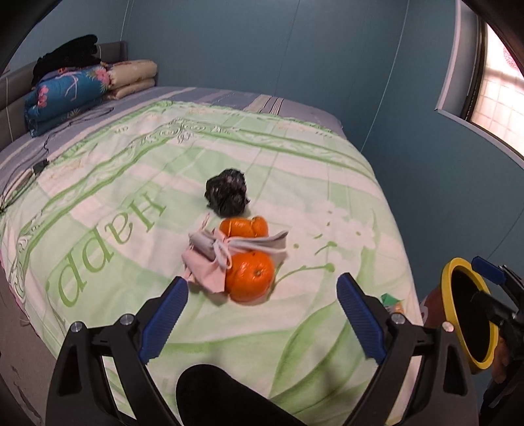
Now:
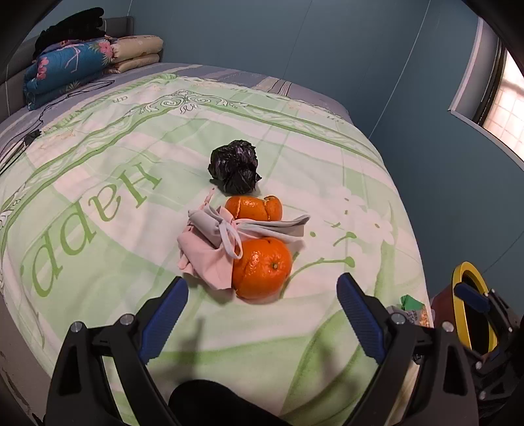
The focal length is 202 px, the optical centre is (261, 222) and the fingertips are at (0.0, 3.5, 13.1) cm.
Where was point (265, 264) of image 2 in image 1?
[250, 272]
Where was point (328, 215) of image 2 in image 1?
[311, 228]
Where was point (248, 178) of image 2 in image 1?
[238, 202]
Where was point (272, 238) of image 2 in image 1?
[257, 251]
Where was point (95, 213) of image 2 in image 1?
[111, 237]
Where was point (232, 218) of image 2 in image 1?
[224, 237]
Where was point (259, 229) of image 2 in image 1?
[246, 244]
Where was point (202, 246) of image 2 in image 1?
[200, 260]
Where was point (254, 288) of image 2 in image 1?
[242, 291]
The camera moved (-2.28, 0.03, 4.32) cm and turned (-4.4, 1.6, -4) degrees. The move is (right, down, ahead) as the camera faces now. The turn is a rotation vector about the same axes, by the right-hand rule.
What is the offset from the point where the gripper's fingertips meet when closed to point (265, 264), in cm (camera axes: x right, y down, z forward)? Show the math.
Match in image 1: (250, 272)
Lens distortion: small
Corrected for the turn = (250, 272) rotated by (4.4, -1.6, 4) degrees = (242, 255)
Disparity in x = 242 − 265 = -23 px
Pixels from centre = 242 − 261 = -19 px
Depth = (focal length × move right − pixels from centre × move ahead) / disparity = (202 × (-2.28) − (-19) × 4.32) / (-23) = (-460.56 − (-82.08)) / (-23) = -378.48 / (-23) = 16.5 cm
Right of the camera = (x − centre x) × depth / focal length = (265 − 261) × 16.5 / 202 = 0.3 cm
Down from the camera = (y − centre y) × depth / focal length = (264 − 222) × 16.5 / 202 = 3.4 cm
From the fingertips = (right, down, depth) − fingertips = (0.3, 3.4, 16.5) − (0.0, 3.5, 13.1) = (0.3, -0.1, 3.4) cm
Between the fingers? no
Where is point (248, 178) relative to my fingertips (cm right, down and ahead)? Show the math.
Match in image 1: (238, 202)
Lens distortion: small
Corrected for the turn = (238, 202) rotated by (4.4, -1.6, 4) degrees = (234, 184)
Disparity in x = 234 − 248 = -14 px
Pixels from centre = 234 − 261 = -27 px
Depth = (focal length × move right − pixels from centre × move ahead) / disparity = (202 × (-2.28) − (-27) × 4.32) / (-14) = (-460.56 − (-116.64)) / (-14) = -343.92 / (-14) = 24.6 cm
Right of the camera ≈ -1.7 cm
Down from the camera ≈ -5.5 cm
From the fingertips = (right, down, depth) − fingertips = (-1.7, -5.5, 24.6) − (0.0, 3.5, 13.1) = (-1.7, -9.0, 11.5) cm
Between the fingers? no
